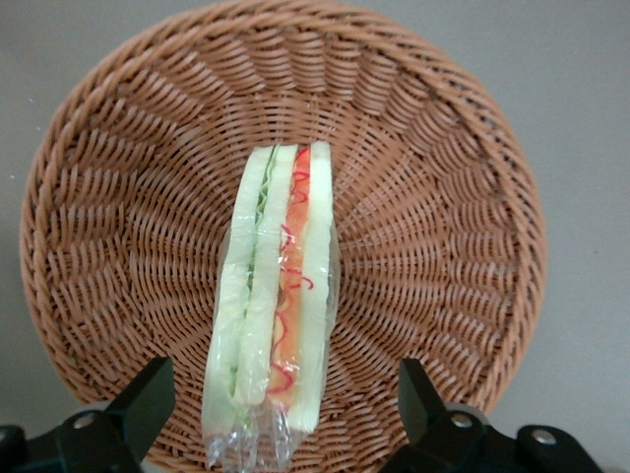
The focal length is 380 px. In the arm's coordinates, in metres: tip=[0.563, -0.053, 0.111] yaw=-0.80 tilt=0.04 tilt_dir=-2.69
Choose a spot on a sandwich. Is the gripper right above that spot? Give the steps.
Sandwich: at (273, 295)
Where the gripper would land: (289, 364)
Offset right in the image ≈ -0.007 m
Offset up in the image ≈ 0.027 m
Image right, in the arm's axes = (cos(yaw), sin(yaw)) = (cos(-0.80), sin(-0.80)) = (0.697, -0.717)
Image up, in the arm's axes = (-sin(yaw), cos(yaw)) = (0.717, 0.697)
Move = offset right × image right + offset up × image up = -0.007 × (0.697, -0.717) + 0.027 × (0.717, 0.697) = (0.014, 0.024) m
Target = tip + move = (0.563, -0.053) + (0.014, 0.024) = (0.577, -0.029) m
Length of the move = √(0.014² + 0.024²) = 0.028 m
Lined up (within 0.02 m)? 0.028 ≥ 0.02, so no
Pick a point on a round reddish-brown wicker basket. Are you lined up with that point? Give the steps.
Round reddish-brown wicker basket: at (444, 227)
Where the gripper would land: (289, 364)
Offset right in the image ≈ 0.096 m
Offset up in the image ≈ 0.042 m
Image right, in the arm's axes = (cos(yaw), sin(yaw)) = (cos(-0.80), sin(-0.80)) = (0.697, -0.717)
Image up, in the arm's axes = (-sin(yaw), cos(yaw)) = (0.717, 0.697)
Move = offset right × image right + offset up × image up = 0.096 × (0.697, -0.717) + 0.042 × (0.717, 0.697) = (0.097, -0.040) m
Target = tip + move = (0.563, -0.053) + (0.097, -0.040) = (0.660, -0.093) m
Length of the move = √(0.097² + (-0.040)²) = 0.105 m
Lined up (within 0.02 m)? 0.105 ≥ 0.02, so no
